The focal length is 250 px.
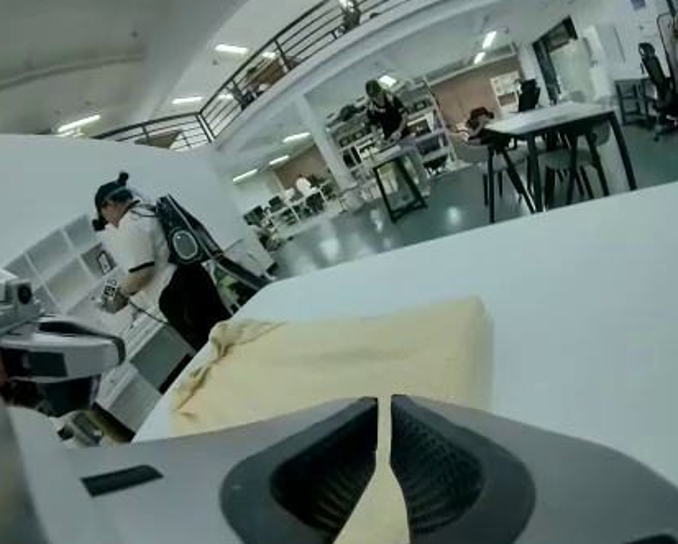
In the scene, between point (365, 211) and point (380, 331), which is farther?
point (365, 211)

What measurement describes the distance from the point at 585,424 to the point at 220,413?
40.6 centimetres

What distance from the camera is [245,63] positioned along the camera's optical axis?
4106 millimetres

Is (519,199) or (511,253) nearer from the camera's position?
(511,253)

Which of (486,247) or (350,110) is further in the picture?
(350,110)

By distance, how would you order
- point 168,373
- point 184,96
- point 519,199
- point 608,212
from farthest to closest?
point 184,96
point 168,373
point 519,199
point 608,212

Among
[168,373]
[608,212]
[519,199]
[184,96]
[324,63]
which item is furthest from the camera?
[184,96]

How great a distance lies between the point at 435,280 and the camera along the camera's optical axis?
0.331 meters

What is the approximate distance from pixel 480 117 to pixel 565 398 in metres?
5.116

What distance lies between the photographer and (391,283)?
1.274ft

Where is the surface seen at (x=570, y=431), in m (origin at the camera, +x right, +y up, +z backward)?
(0.145, -0.107, -0.101)

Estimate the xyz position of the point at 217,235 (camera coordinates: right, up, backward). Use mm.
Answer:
(-1712, 498, -3402)

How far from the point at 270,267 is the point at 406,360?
3.919 metres

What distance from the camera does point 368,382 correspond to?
0.784 feet

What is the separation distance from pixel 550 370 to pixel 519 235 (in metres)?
0.232

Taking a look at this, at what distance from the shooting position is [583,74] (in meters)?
2.352

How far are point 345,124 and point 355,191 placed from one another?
1.269 meters

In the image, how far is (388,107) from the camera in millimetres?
2754

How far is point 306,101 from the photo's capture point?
4.060 m

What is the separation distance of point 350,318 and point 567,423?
0.877ft

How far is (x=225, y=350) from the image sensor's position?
0.449 metres

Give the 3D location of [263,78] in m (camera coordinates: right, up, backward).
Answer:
(-1.722, 3.997, -4.439)

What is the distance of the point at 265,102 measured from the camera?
167.78 inches
